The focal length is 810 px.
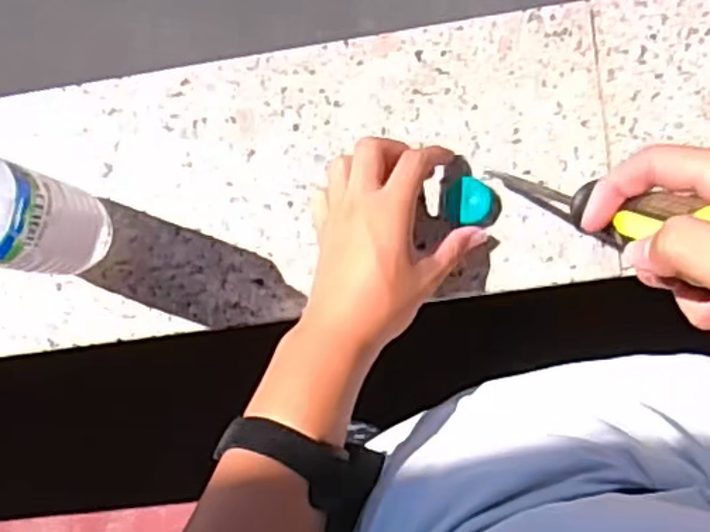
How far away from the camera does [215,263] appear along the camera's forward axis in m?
0.57

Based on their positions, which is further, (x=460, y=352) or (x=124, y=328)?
(x=460, y=352)

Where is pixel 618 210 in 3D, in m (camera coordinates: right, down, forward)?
(0.121, -0.025, 0.380)

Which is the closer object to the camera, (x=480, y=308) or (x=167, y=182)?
(x=167, y=182)

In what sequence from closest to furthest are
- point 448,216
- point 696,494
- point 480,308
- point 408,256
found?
point 696,494
point 408,256
point 448,216
point 480,308

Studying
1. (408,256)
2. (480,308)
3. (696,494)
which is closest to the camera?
(696,494)

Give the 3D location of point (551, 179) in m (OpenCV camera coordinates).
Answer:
(0.133, -0.057, 0.561)

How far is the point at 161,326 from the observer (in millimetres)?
573

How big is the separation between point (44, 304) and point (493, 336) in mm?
369

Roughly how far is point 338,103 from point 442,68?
0.07 meters

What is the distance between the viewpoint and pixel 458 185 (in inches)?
21.79

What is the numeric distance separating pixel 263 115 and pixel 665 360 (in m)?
0.33

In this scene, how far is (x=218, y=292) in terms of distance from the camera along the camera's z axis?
1.871 ft

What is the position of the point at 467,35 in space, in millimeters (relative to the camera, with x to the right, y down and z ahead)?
(76, -155, 569)

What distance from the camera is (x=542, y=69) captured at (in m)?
0.56

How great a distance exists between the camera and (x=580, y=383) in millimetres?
544

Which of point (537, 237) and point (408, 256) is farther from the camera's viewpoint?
point (537, 237)

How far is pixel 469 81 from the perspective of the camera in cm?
56.7

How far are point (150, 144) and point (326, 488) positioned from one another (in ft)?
0.93

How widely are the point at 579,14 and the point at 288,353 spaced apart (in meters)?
0.30

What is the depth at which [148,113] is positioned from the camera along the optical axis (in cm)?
57.7

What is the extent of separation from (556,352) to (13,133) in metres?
0.46

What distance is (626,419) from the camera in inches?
18.09
